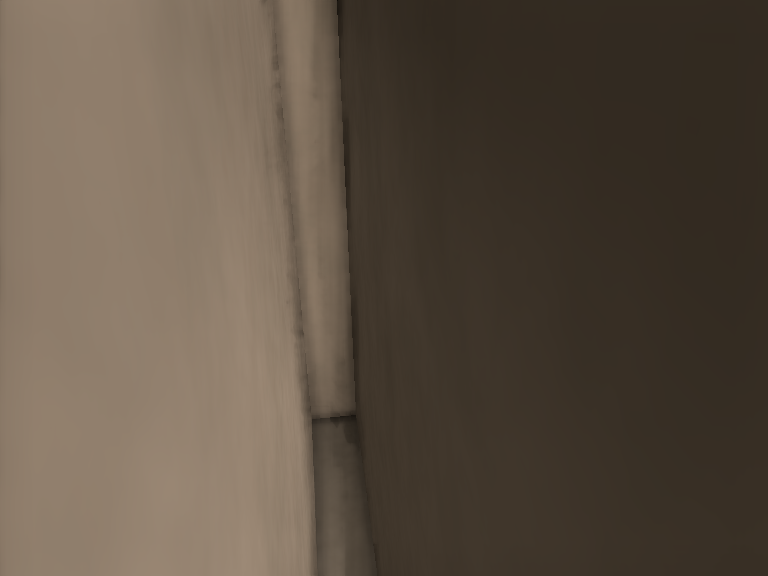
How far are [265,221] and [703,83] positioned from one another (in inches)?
24.83

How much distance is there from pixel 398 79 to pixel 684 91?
18.71 inches

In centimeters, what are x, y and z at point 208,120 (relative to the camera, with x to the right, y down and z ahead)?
(-10.5, -10.0, 36.4)

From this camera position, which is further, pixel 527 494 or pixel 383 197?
pixel 383 197

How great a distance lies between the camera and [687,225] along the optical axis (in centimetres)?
15.1

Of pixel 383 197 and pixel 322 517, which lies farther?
pixel 322 517

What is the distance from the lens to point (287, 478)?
2.541ft

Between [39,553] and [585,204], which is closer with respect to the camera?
[39,553]

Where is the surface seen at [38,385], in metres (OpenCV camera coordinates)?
(-0.070, 0.020, 0.124)

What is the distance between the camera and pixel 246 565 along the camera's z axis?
1.251 feet

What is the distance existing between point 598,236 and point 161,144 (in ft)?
0.557

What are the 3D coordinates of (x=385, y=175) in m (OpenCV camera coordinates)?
(0.002, -0.139, 0.754)

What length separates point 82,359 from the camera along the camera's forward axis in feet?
0.484

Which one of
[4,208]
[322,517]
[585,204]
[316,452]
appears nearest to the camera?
[4,208]

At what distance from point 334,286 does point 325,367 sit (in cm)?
29.8

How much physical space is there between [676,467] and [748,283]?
5.9 cm

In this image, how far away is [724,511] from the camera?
0.476 feet

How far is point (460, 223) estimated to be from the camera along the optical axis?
386 millimetres

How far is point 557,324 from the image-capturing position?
0.239 meters

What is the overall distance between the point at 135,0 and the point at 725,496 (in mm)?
242

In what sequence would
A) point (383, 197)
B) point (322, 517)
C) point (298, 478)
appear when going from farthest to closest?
point (322, 517), point (298, 478), point (383, 197)

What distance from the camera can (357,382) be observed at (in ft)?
5.937

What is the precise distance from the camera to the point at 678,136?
5.99 inches
